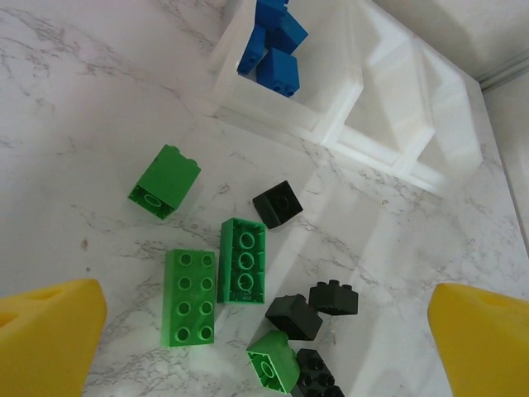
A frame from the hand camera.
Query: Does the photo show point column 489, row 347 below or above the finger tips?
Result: below
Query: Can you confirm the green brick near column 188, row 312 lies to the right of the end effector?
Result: nope
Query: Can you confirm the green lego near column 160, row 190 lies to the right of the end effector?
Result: nope
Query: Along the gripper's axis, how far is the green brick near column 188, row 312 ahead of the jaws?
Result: 0.079 m
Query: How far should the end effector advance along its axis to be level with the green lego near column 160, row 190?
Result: 0.123 m
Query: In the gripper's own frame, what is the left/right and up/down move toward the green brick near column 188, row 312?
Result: left: 0.052 m and down: 0.098 m
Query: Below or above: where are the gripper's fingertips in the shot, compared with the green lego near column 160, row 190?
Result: below
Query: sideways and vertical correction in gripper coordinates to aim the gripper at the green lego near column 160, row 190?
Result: left: 0.073 m and down: 0.031 m
